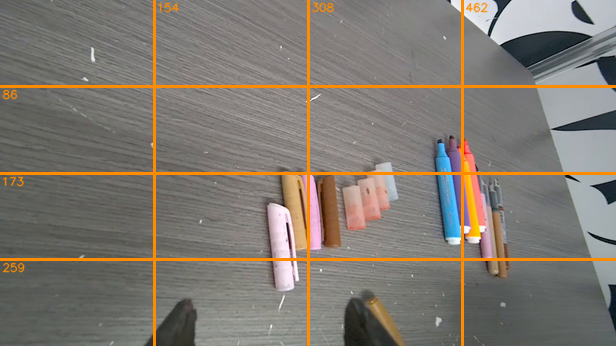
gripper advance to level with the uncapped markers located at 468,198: 23.1 cm
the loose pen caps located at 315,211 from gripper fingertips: 14.3 cm
